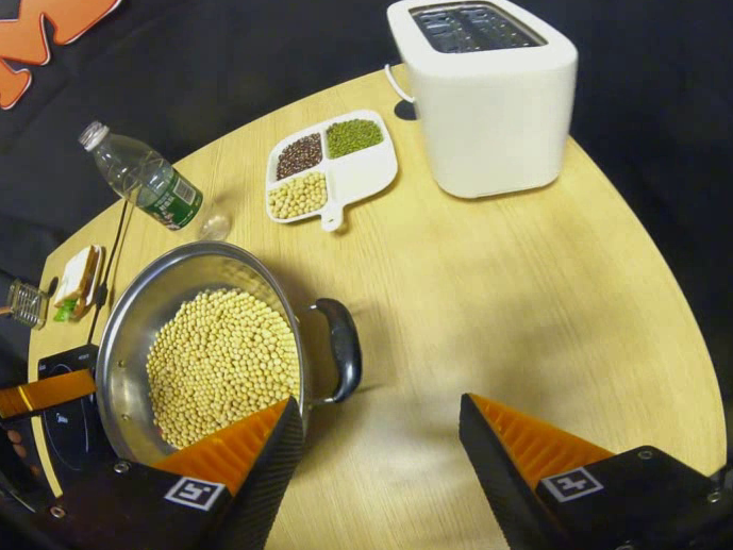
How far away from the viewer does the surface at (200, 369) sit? 30.1 centimetres
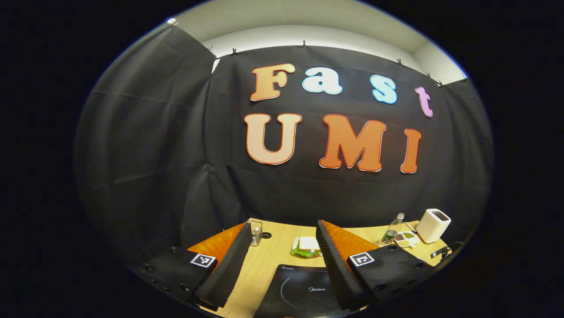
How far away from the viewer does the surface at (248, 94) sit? 72.1 centimetres
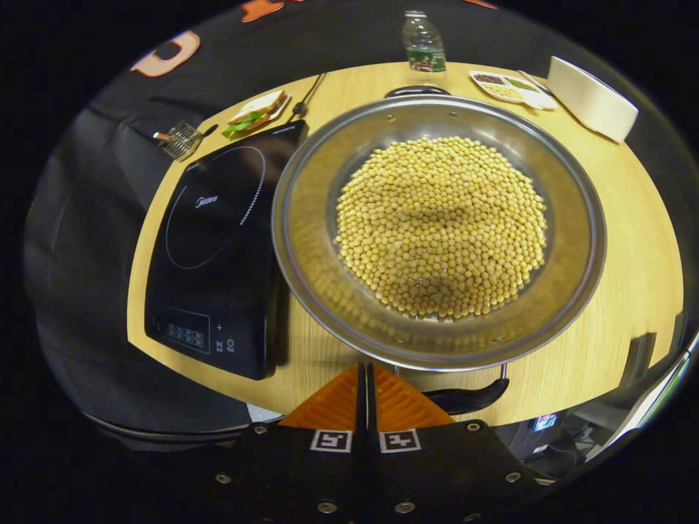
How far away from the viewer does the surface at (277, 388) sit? 19.8 centimetres
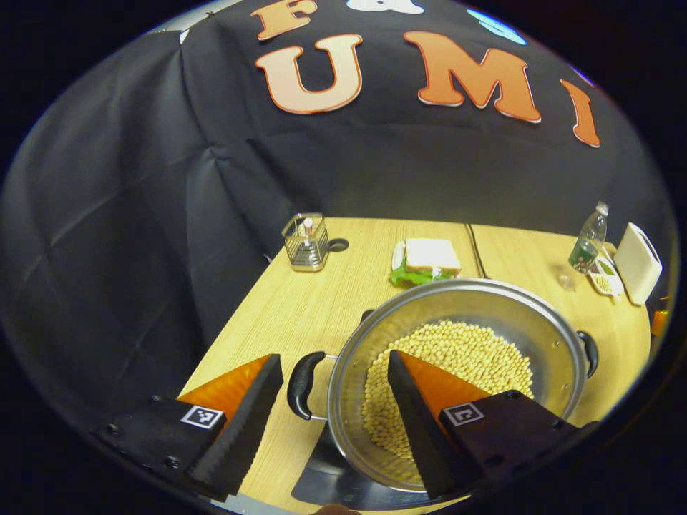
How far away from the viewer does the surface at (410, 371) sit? 11.8 centimetres
